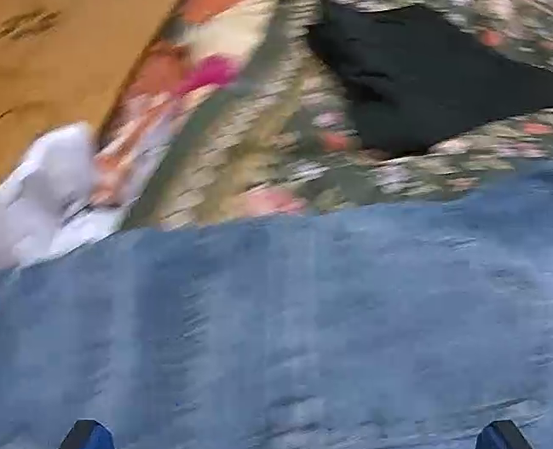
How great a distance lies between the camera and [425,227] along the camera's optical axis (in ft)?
0.827

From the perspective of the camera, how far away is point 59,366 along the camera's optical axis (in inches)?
7.52

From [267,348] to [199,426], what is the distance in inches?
1.56

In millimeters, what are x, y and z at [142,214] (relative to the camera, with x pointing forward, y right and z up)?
(302, -79, 7)

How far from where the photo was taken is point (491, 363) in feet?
0.615

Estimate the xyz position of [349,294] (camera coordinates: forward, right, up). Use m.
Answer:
(0.212, 0.030, -0.028)

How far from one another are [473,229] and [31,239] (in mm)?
296

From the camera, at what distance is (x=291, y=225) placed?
244 mm

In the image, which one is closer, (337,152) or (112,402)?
(112,402)

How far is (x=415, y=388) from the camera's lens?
178mm

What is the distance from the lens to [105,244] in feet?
0.818

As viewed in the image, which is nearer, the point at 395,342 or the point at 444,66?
the point at 395,342

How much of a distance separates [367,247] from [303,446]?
0.101m

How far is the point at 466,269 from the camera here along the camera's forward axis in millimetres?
227

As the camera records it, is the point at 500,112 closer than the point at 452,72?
Yes

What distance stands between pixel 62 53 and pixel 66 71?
0.040m

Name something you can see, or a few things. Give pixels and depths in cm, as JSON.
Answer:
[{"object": "folded blue jeans", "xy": [377, 354], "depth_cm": 18.9}, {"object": "black garment", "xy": [429, 81], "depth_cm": 49.2}]

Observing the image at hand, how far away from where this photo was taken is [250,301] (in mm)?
210
